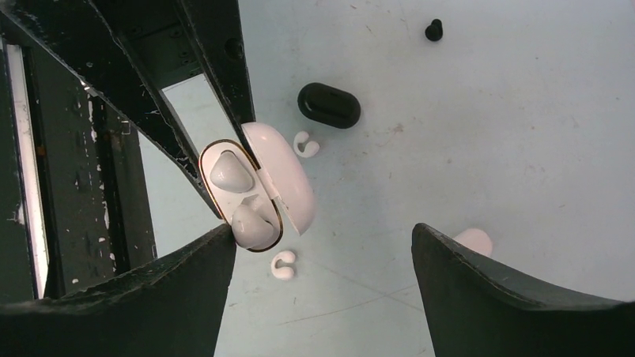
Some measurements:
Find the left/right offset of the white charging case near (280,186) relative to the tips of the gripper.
Estimate: 1.7 cm to the left.
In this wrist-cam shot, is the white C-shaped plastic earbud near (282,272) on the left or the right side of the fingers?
I'm going with left.
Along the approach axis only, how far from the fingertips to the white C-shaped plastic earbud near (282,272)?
Something like 6.2 cm.
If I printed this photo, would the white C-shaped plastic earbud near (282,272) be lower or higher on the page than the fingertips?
In the photo, the white C-shaped plastic earbud near (282,272) appears lower than the fingertips.
